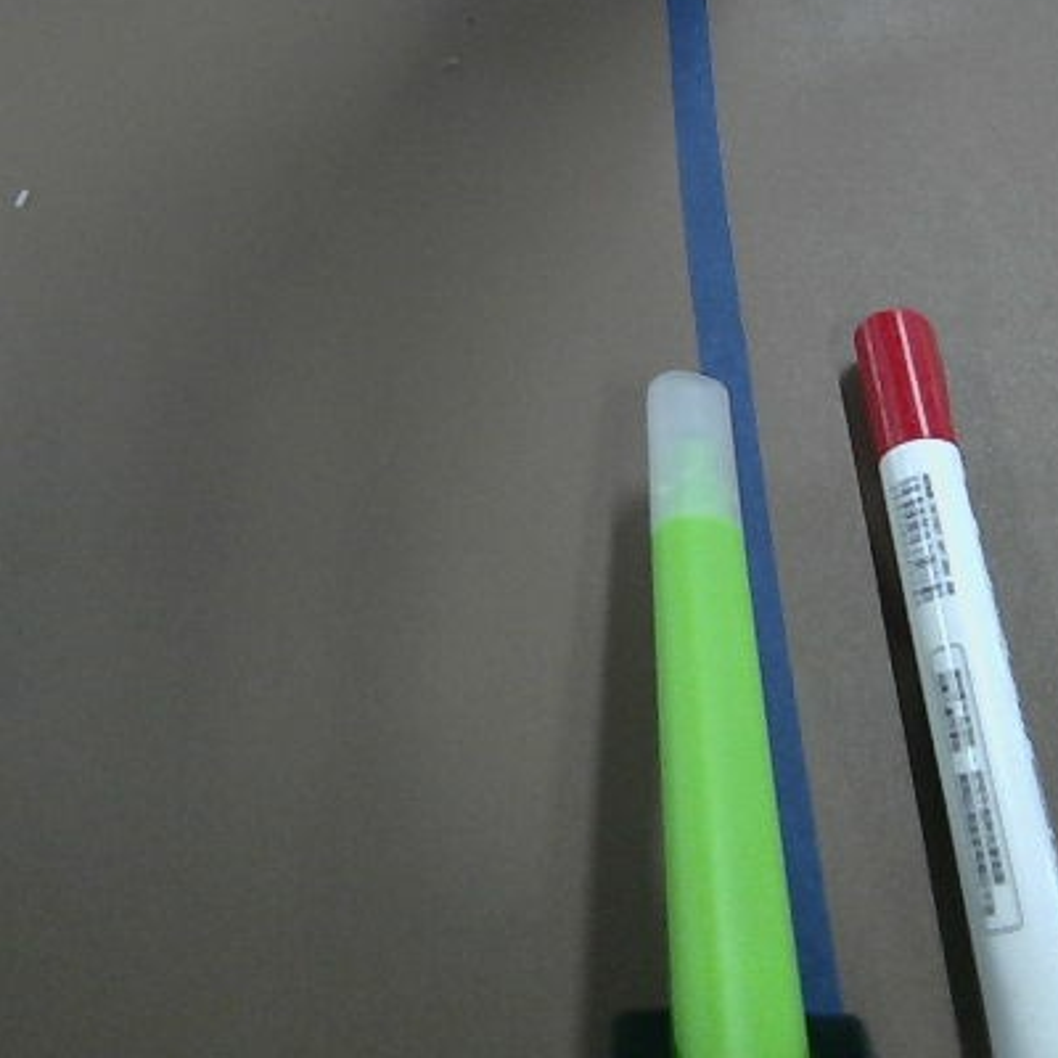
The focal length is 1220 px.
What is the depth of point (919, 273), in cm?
26.4
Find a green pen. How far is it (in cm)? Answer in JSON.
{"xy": [728, 905], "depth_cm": 15.5}
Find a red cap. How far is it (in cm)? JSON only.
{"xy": [905, 390], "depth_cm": 23.3}
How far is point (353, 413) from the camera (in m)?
0.25
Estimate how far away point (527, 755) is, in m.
0.21
